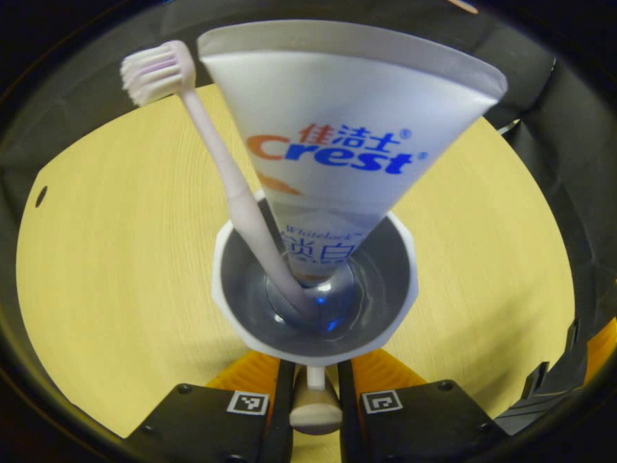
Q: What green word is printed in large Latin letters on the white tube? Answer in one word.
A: The large word on the tube is "Crest", and it's orange and blue, not green.
Q: How far from the camera would you say the surface at <257, 332> is in m?
A: Looking through the camera, the surface at <257, 332> is about 0.083 metres away.
Q: Which one is more in the foreground, the surface at <431, 365> or the toothpaste at pixel <337, 145>?
A: Looking at the surface at <431, 365> and the toothpaste at pixel <337, 145>, the camera sits closer to the toothpaste at pixel <337, 145>.
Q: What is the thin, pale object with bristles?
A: It is a toothbrush.
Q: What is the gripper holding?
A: The handle of a cup.
